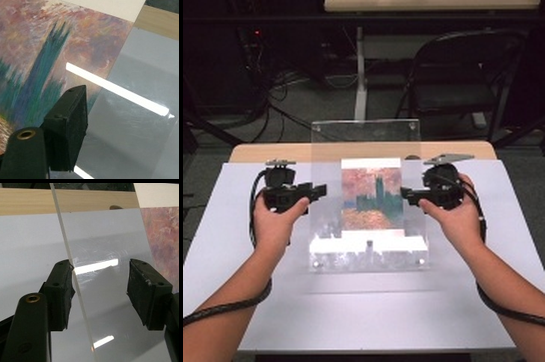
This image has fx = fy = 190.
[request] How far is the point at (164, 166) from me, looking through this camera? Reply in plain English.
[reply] Roughly 191 mm.
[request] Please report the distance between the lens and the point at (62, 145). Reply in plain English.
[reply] 73 mm.
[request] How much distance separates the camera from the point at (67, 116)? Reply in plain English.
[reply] I'd say 73 mm.
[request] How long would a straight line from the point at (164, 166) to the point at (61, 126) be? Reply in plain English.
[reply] 166 mm
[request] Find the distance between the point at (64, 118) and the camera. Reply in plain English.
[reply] Roughly 72 mm.
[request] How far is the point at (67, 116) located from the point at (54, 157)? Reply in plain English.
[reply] About 17 mm.
